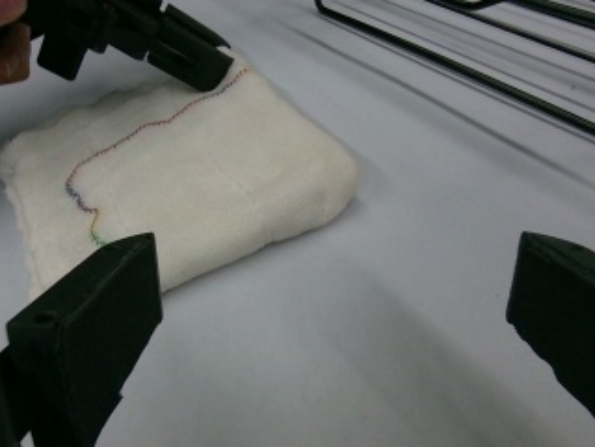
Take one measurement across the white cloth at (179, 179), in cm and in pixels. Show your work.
Actual size ≈ 14.9 cm
Edges: (21, 227), (327, 135)
Apparent size = √((327 - 21)² + (227 - 135)²) = 320 px
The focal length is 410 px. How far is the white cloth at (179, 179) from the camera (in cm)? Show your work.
Distance from the camera = focal length × actual size / apparent size = 410 × 14.9 / 320 = 19.1 cm
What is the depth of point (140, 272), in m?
0.085
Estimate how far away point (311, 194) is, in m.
0.168
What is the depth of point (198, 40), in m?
0.203
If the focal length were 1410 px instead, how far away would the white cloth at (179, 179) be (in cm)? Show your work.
Distance from the camera = focal length × actual size / apparent size = 1410 × 14.9 / 320 = 65.7 cm
